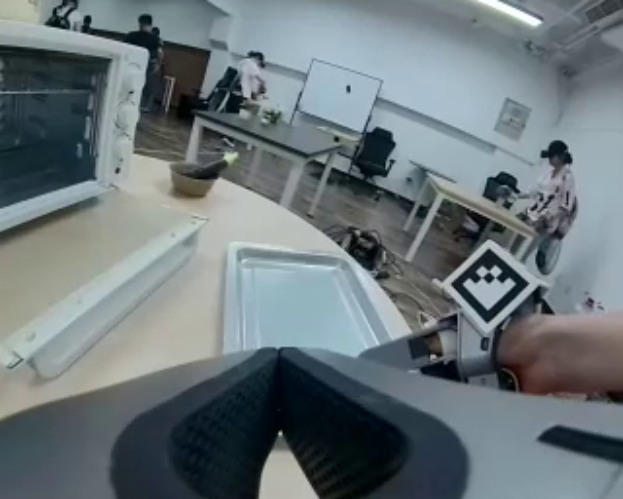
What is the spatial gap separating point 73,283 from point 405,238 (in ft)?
10.96

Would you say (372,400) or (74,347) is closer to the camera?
(372,400)

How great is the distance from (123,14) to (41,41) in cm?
570.7

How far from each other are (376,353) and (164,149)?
3.42 m

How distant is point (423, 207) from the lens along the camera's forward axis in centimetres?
428.9

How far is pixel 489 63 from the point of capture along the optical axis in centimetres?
357.0

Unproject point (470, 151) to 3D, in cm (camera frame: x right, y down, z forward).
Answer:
(249.4, -145.6, 416.0)

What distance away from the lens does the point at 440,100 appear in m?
3.96

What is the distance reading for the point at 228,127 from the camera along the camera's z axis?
159.9cm

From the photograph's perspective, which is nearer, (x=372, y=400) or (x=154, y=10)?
(x=372, y=400)

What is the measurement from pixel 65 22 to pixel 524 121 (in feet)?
20.27

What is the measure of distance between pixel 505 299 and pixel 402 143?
182.24 inches

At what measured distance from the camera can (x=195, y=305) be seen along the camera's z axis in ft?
1.12

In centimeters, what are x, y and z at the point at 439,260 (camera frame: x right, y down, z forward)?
(138.3, 13.5, 311.9)

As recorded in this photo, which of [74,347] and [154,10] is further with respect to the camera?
[154,10]

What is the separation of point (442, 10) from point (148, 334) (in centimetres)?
525.6

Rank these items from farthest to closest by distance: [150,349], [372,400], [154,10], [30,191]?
[154,10]
[30,191]
[150,349]
[372,400]

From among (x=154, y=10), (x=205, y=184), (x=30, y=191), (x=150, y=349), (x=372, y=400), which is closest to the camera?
(x=372, y=400)

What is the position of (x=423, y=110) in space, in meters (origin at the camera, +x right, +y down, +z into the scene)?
(1.758, -2.075, 4.074)

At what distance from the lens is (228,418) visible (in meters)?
0.08

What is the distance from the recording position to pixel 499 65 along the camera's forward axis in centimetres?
354.9

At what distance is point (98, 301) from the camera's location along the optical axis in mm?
223

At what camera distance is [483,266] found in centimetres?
26.7
